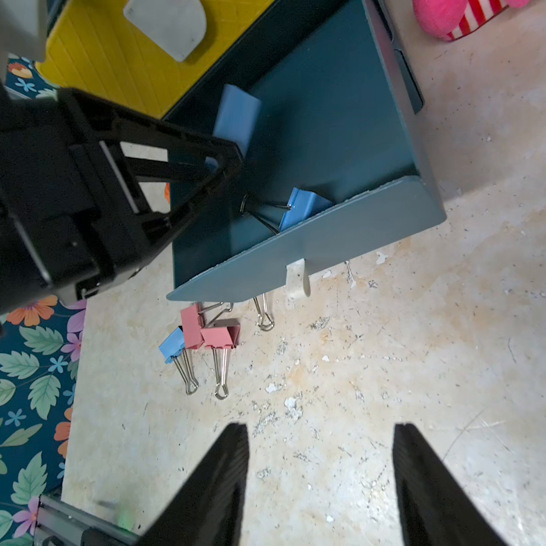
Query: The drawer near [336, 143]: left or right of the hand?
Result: right
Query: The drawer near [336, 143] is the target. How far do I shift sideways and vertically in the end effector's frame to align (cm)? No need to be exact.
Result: 1 cm to the right, 6 cm up
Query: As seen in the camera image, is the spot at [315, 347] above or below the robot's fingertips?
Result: above
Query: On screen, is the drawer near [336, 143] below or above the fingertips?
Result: above
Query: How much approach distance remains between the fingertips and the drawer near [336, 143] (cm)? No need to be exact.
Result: 16 cm
